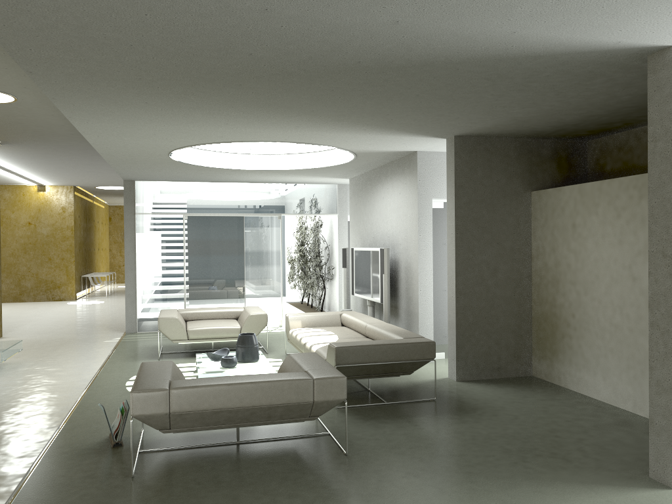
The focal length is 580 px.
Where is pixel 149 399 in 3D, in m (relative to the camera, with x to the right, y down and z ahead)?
(-1.22, 0.97, 3.83)

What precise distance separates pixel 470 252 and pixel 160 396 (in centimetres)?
382

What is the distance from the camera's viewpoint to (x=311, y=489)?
11.9 feet

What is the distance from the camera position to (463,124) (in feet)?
19.0

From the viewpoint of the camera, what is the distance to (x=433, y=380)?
648 cm

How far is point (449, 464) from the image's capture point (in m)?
4.00

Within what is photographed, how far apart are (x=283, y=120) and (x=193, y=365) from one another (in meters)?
3.57

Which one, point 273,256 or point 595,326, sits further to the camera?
point 273,256

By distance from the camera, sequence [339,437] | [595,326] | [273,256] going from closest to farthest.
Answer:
[339,437], [595,326], [273,256]

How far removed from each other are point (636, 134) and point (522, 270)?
1.83m

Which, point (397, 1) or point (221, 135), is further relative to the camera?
point (221, 135)

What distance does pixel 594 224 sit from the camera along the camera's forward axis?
5.60 m

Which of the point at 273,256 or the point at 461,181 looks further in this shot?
the point at 273,256

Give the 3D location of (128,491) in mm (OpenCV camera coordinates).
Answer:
(-1286, 1485, 3614)

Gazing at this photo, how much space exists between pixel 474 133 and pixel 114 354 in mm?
5740

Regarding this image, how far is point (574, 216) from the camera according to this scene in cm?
589

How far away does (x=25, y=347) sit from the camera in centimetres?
890

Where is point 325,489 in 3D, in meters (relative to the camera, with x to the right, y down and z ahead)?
(-0.06, 1.47, 3.61)

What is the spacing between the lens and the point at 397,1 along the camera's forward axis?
2.84m

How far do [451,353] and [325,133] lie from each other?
2794mm

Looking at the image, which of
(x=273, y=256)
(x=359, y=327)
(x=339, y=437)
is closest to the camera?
(x=339, y=437)

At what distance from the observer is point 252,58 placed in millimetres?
3687

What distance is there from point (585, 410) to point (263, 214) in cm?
696
